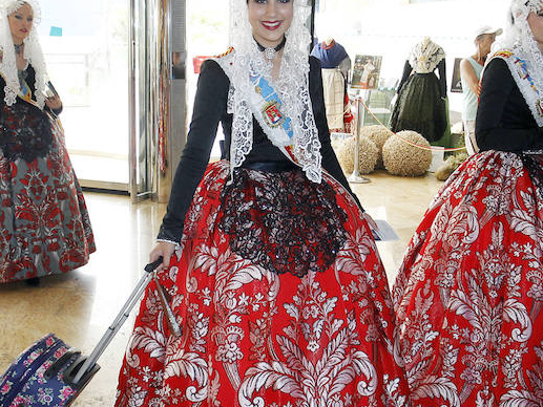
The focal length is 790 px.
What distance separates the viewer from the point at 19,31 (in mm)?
4522

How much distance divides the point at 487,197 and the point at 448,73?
282 inches

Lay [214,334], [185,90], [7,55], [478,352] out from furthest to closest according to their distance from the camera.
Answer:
[185,90], [7,55], [478,352], [214,334]

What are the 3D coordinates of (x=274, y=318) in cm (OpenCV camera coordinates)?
(1, 33, 225)

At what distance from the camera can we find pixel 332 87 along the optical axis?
872 centimetres

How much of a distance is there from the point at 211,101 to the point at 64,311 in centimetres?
229

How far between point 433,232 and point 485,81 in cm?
62

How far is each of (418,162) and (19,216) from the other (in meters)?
5.33

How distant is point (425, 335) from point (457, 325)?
0.41 ft

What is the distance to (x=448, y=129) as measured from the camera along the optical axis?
32.2 ft

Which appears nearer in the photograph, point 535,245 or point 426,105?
point 535,245

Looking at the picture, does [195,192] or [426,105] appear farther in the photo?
[426,105]

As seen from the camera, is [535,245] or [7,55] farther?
[7,55]

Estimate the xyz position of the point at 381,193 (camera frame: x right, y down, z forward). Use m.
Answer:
(1.10, -0.10, 8.01)

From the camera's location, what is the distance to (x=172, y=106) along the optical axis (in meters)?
6.91

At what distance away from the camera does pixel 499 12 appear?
939 cm

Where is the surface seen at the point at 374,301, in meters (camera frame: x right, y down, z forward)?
(0.31, 0.30, 2.42)

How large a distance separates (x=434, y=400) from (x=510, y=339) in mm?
352

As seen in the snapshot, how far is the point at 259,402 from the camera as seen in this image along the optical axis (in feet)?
7.20

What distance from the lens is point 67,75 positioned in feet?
25.3

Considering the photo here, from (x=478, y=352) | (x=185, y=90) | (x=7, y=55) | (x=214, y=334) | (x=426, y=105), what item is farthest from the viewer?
(x=426, y=105)

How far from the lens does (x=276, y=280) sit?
227 cm

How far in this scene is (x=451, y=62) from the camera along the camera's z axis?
989 centimetres
